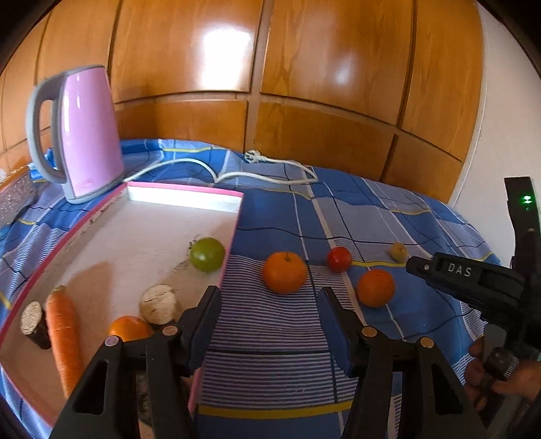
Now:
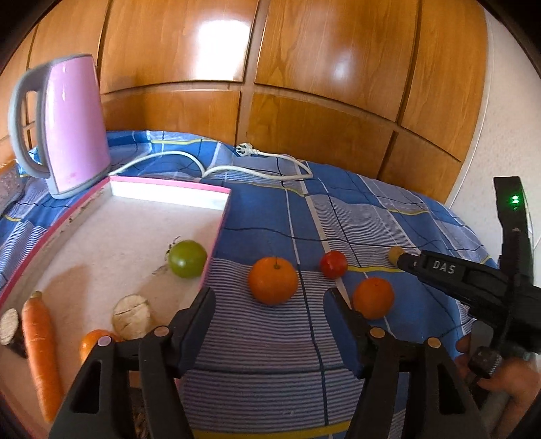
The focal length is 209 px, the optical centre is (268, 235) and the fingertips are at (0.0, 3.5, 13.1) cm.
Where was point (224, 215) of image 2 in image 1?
[238, 217]
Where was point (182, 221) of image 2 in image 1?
[199, 222]
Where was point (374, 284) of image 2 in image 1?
[377, 275]
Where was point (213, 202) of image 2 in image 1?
[227, 205]
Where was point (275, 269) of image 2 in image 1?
[286, 262]
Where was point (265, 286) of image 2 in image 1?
[278, 277]
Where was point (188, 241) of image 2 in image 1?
[208, 238]
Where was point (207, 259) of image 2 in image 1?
[225, 255]
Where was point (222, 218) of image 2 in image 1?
[237, 219]
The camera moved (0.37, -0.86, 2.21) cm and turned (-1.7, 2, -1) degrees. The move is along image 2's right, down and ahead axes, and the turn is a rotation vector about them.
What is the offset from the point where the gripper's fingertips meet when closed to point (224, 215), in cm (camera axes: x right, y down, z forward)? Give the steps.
Same point in image 1: (238, 217)
Lens distortion: small
Without the rotation = (238, 217) rotated by (1.7, -2, 1) degrees = (231, 210)
Shift in x = 231 − 224 = 7 px, too small to triangulate
Depth ≈ 19.8 cm
Right of the camera = (x − centre x) × depth / focal length = (224 − 268) × 19.8 / 209 = -4.2 cm
Down from the camera = (y − centre y) × depth / focal length = (215 − 235) × 19.8 / 209 = -1.9 cm
Offset = (right, down, depth) − fingertips = (-4.2, -1.9, 19.8) − (0.0, 3.5, 13.1) = (-4.2, -5.4, 6.7) cm
Between the fingers? no
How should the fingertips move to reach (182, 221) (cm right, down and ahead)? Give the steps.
Same point in image 1: (199, 222)
Lens distortion: small
Without the rotation = (199, 222) rotated by (1.7, -2, 1) degrees = (191, 214)
Shift in x = 191 − 182 = 9 px, too small to triangulate
Depth ≈ 22.3 cm
Right of the camera ≈ -9.8 cm
Down from the camera ≈ -1.6 cm
Offset = (right, down, depth) − fingertips = (-9.8, -1.6, 22.3) − (0.0, 3.5, 13.1) = (-9.8, -5.1, 9.2) cm
Between the fingers? no
